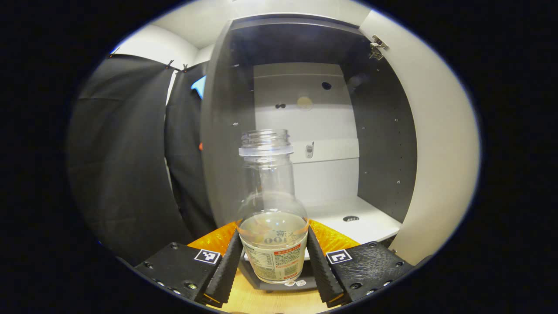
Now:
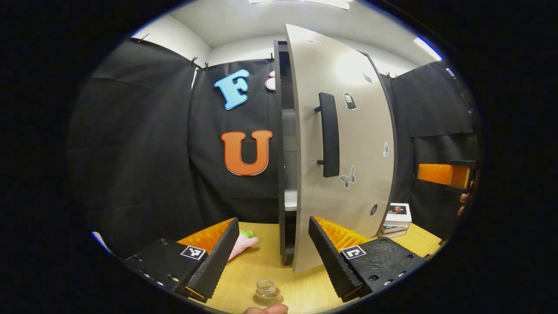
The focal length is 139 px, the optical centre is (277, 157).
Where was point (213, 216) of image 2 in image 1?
[200, 228]
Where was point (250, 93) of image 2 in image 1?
hidden
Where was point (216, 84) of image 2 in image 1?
[193, 86]
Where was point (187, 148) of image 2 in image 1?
[167, 160]
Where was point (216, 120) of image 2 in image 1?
[194, 127]
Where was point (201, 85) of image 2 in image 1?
[179, 89]
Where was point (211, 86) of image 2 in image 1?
[188, 89]
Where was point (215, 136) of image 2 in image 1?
[193, 146]
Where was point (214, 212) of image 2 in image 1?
[201, 225]
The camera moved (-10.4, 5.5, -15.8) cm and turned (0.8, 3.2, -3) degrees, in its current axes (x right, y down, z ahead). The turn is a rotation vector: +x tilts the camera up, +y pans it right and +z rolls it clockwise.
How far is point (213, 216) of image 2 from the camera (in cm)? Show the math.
In image 1: (200, 228)
Lens distortion: too large to triangulate
Depth ≈ 75.8 cm
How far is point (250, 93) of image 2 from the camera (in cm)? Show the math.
In image 1: hidden, so can't triangulate
Depth ≈ 78.3 cm
